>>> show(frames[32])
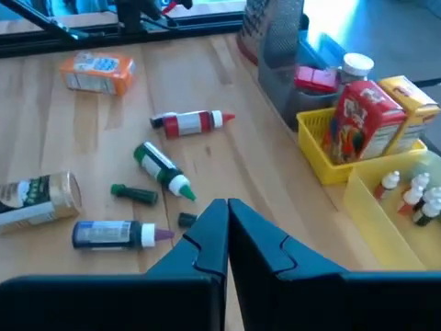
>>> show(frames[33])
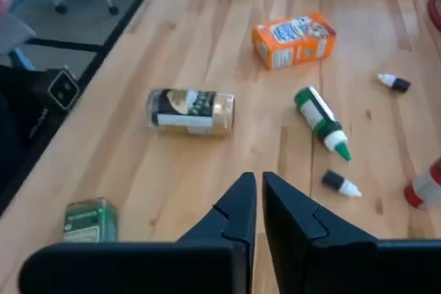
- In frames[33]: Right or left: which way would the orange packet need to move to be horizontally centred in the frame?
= left
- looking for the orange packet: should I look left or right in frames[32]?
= left
